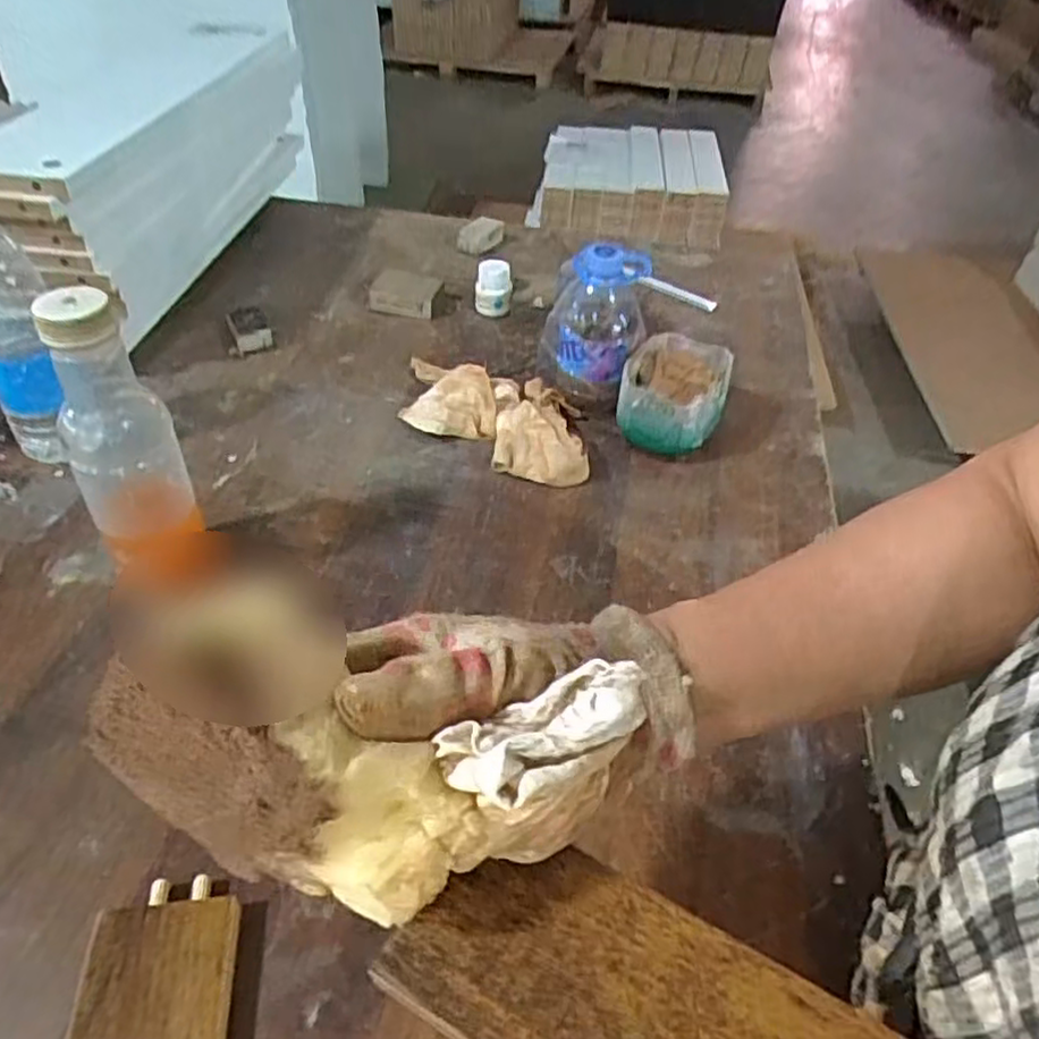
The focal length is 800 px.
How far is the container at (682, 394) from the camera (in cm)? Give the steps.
Opposite edges: (688, 336), (655, 454)
Actual size ≈ 10.7 cm
Apparent size = √((688 - 655)² + (454 - 336)²) = 123 px
Distance from the camera = focal length × actual size / apparent size = 800 × 10.7 / 123 = 69.6 cm
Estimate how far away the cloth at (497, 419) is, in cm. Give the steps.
Opposite edges: (398, 414), (589, 457)
Actual size ≈ 17.3 cm
Apparent size = √((589 - 398)² + (457 - 414)²) = 196 px
Distance from the camera = focal length × actual size / apparent size = 800 × 17.3 / 196 = 70.6 cm
